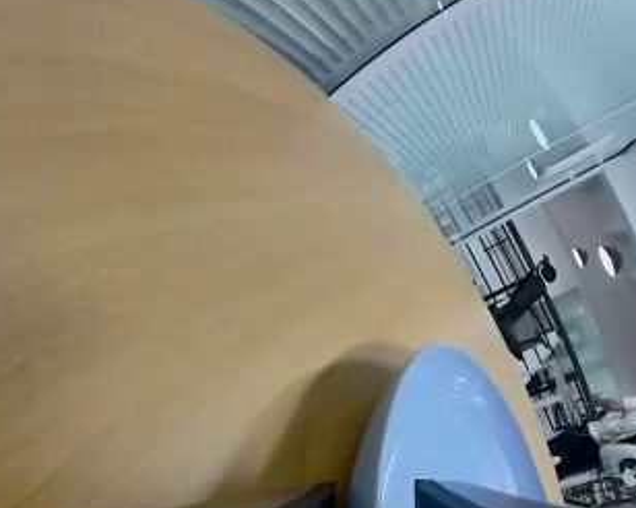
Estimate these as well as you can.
<question>does the camera sit more than 20 cm from the surface at (x=339, y=164)
(yes/no)</question>
<answer>Yes</answer>
<question>What's the camera depth reading for the surface at (x=416, y=244) in cm?</question>
<answer>About 36.7 cm</answer>
<question>Which is farther out, the surface at (x=440, y=50) or the surface at (x=566, y=141)?</question>
<answer>The surface at (x=566, y=141)</answer>
<question>What's the camera's distance to the surface at (x=129, y=345) in cm?</question>
<answer>About 8.2 cm</answer>
<question>What's the camera depth reading for the surface at (x=314, y=71) in cm?</question>
<answer>About 48.7 cm</answer>
<question>What depth does the camera see the surface at (x=442, y=273) at in cm?</question>
<answer>About 39.8 cm</answer>
<question>How far off is the surface at (x=416, y=244) from the surface at (x=314, y=71) in cm?</question>
<answer>About 32.7 cm</answer>
